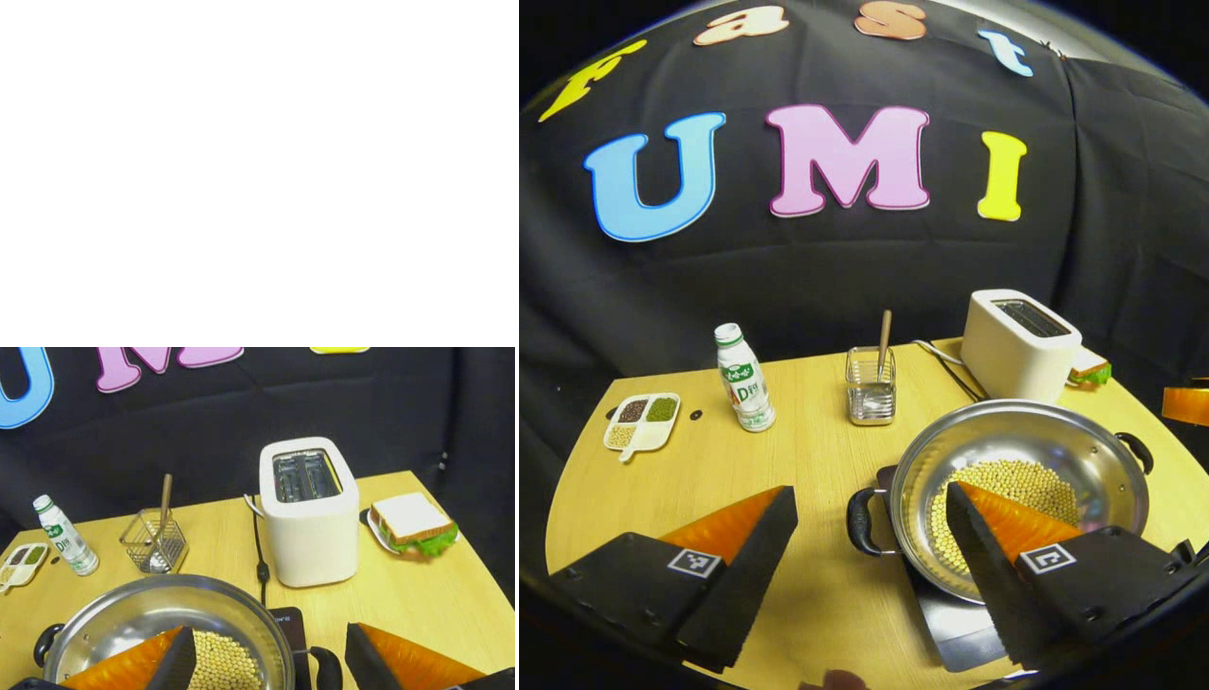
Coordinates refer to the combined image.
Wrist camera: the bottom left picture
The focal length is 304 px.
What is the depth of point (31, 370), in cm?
55.7
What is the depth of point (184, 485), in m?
0.837
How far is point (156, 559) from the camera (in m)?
0.509
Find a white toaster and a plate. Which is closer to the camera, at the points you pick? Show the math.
White toaster: pixel (309, 511), depth ≈ 36.3 cm
Plate: pixel (379, 539), depth ≈ 48.9 cm
Compare the depths: 36.3 < 48.9
Closer to the camera: white toaster
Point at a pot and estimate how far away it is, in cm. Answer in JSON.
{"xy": [151, 606], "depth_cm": 32.5}
